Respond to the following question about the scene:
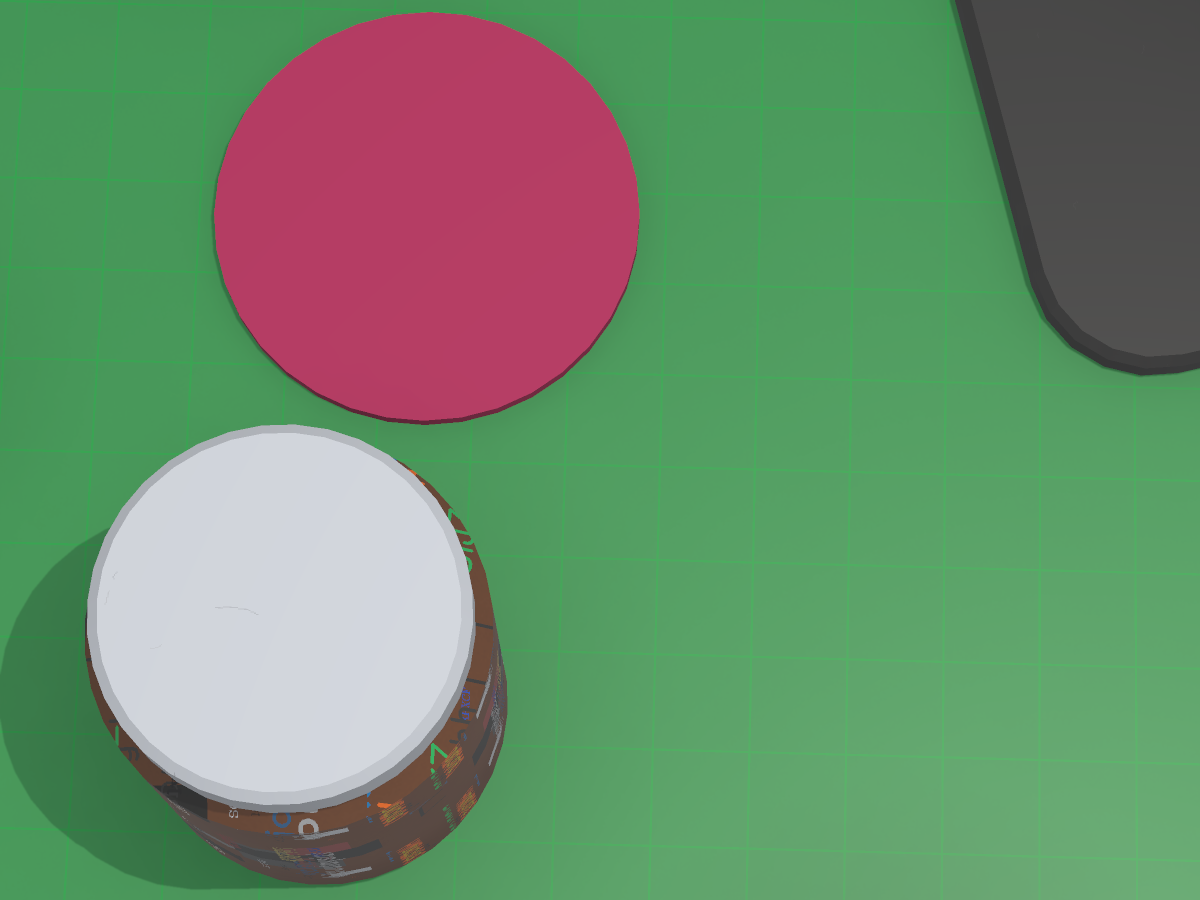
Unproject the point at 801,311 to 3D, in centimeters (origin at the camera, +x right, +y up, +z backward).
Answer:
(4.3, 2.9, -77.3)

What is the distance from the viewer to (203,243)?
778 millimetres

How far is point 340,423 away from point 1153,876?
193mm

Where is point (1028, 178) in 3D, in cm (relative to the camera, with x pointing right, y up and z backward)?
(9.0, 5.7, -76.9)

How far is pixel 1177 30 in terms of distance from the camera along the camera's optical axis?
30.57 inches

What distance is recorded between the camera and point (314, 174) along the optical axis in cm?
77.7

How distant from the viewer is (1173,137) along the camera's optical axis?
0.77 m

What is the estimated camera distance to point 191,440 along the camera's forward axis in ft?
2.52

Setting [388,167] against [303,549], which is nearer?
[303,549]

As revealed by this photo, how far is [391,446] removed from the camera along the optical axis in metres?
0.77

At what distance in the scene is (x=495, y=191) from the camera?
0.78m

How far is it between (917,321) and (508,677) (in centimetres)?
11.5

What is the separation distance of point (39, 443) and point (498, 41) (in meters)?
0.13

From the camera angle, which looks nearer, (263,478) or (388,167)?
(263,478)

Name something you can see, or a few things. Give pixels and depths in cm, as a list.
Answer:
- coaster [427, 218]: 77.4 cm

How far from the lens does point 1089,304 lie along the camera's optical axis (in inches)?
30.04
